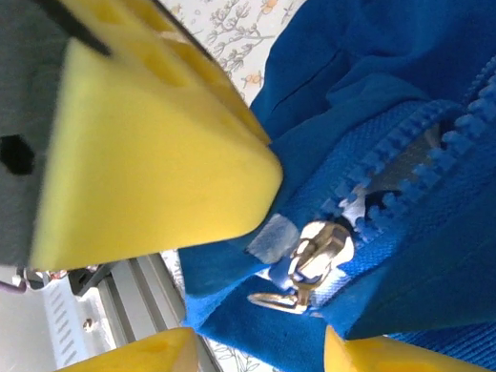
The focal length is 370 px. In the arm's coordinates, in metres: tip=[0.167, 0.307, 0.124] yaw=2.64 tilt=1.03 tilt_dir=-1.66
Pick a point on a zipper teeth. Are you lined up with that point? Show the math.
Zipper teeth: pixel (475, 124)
Spot straight below the gripper: (388, 364)
Error right in the picture ~ 0.057 m
Error up in the picture ~ 0.031 m
Picture right, in the arm's axes = (cos(yaw), sin(yaw)) = (cos(2.64), sin(2.64)) = (-0.877, 0.481)
Picture up, in the arm's axes = (-sin(yaw), cos(yaw)) = (-0.481, -0.877)
Move = error right * picture right + error up * picture up = 0.057 * (-0.877, 0.481) + 0.031 * (-0.481, -0.877) = (-0.065, 0.000) m
Target = tip + move = (0.167, 0.307) + (-0.065, 0.000) = (0.102, 0.307) m
Length of the move = sqrt((-0.065)**2 + 0.000**2) = 0.065 m
Lined up (within 0.02 m)? 0.065 >= 0.02, so no
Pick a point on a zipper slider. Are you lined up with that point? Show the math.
Zipper slider: pixel (326, 246)
Spot straight below the gripper: (388, 364)
Error right in the picture ~ 0.030 m, ignoring height (the point only appears left of the landing spot because of the viewpoint)
Error up in the picture ~ 0.012 m
Picture right, in the arm's axes = (cos(yaw), sin(yaw)) = (cos(2.64), sin(2.64)) = (-0.877, 0.481)
Picture up, in the arm's axes = (-sin(yaw), cos(yaw)) = (-0.481, -0.877)
Move = error right * picture right + error up * picture up = 0.030 * (-0.877, 0.481) + 0.012 * (-0.481, -0.877) = (-0.032, 0.004) m
Target = tip + move = (0.167, 0.307) + (-0.032, 0.004) = (0.135, 0.311) m
Length of the move = sqrt((-0.032)**2 + 0.004**2) = 0.032 m
Lined up (within 0.02 m)? 0.032 >= 0.02, so no
